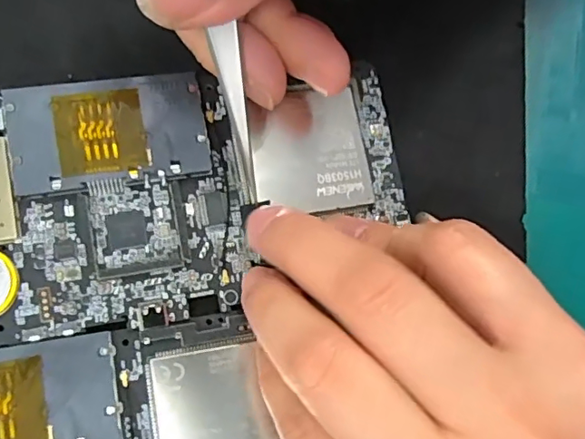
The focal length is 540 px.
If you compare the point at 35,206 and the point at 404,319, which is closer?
the point at 404,319

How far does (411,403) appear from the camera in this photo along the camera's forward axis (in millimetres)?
116

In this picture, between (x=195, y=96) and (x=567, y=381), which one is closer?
(x=567, y=381)

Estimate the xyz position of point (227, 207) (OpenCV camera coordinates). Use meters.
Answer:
(-0.020, -0.004, 0.166)

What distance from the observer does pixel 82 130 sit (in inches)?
6.15

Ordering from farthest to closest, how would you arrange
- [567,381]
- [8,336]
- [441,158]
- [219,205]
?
[441,158] → [219,205] → [8,336] → [567,381]

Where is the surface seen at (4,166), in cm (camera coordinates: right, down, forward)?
(-8.2, -1.5, 14.8)

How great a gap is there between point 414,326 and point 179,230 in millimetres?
77

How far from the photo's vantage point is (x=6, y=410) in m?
0.138

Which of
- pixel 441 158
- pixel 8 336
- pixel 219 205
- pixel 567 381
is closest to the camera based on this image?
pixel 567 381

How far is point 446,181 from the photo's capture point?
188 millimetres

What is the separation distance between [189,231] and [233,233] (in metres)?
0.014

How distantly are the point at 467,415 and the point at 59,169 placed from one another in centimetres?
12.3

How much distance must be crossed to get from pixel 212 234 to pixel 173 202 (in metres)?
0.015

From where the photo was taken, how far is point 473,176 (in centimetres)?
19.1

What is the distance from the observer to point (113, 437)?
142mm

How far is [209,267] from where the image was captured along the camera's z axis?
161mm

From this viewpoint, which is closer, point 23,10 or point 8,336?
point 8,336

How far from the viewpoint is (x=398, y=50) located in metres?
0.195

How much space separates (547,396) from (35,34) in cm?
17.5

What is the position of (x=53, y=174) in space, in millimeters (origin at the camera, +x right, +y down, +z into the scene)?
(-69, -13, 151)

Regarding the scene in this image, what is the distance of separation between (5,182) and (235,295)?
7.4 centimetres

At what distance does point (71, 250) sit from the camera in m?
0.152
